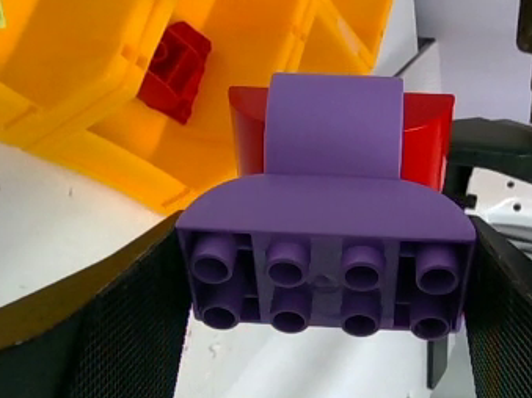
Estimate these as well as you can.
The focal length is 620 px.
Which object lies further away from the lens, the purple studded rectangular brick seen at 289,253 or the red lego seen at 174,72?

red lego

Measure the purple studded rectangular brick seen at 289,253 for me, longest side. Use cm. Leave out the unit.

6.0

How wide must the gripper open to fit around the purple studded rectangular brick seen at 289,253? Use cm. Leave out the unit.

3.2

